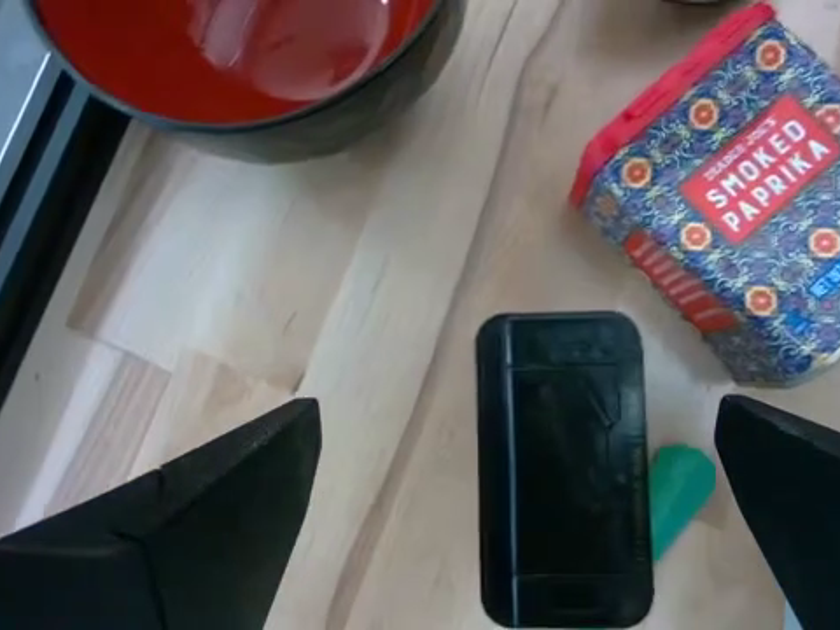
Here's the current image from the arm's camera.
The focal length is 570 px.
**Question:** How far forward of the tool tip is the red bowl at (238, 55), along the tool axis? Reply in plain English.
**Answer:** Along the tool axis, the red bowl sits beyond the tool tip by 84 millimetres.

**Question:** How far forward of the tool tip is the green spoon handle, along the tool axis? Reply in plain English.
**Answer:** In the pointing direction, the distance still to close between the jaws and the green spoon handle is 49 millimetres.

**Question:** From the jaws, how far left or right is the small dark rectangular container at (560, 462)? Reply in plain English.
**Answer:** The left/right displacement of the small dark rectangular container relative to the tool tip is 6 millimetres right.

**Question:** Based on this wrist cam shot, is the red-and-blue smoked paprika tin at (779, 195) left of where the TCP is now? True or false?
**Answer:** False

**Question:** For alignment with the red bowl, what lateral step should the arm take? Reply in plain English.
**Answer:** The side-to-side move that centers the gripper on the red bowl is 77 millimetres left.

**Question:** Could you estimate how far the red-and-blue smoked paprika tin is from the camera? Reply in plain English.
**Answer:** In camera coordinates, the red-and-blue smoked paprika tin has a depth of 141 millimetres.

